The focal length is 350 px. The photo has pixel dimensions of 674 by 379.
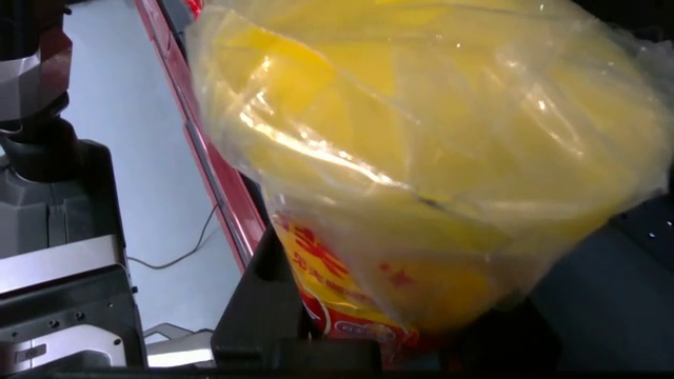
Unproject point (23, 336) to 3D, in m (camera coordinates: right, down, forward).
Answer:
(-0.465, 0.221, 0.509)

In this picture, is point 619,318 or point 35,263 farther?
point 35,263

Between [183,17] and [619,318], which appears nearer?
[619,318]

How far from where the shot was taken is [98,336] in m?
0.528

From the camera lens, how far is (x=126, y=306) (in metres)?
0.559

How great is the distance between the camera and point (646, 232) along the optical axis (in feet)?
1.027

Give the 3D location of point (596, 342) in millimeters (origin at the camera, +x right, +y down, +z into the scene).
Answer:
(203, 120, 264)

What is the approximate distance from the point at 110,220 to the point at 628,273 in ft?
2.387

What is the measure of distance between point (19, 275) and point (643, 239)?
2.633 ft

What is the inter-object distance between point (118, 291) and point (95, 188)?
0.197m

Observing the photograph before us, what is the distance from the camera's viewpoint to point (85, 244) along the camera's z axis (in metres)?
0.572

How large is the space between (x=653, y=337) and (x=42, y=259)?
30.21 inches

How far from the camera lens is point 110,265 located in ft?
1.869

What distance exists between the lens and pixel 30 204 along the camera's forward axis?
1.889ft

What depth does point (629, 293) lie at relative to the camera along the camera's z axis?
292mm

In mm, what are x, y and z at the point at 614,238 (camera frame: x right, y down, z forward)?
(267, 48, 326)

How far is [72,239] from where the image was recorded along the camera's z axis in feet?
1.873

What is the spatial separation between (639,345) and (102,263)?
0.693 meters

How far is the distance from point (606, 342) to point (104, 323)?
647mm

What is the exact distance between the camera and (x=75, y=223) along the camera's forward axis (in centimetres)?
58.5
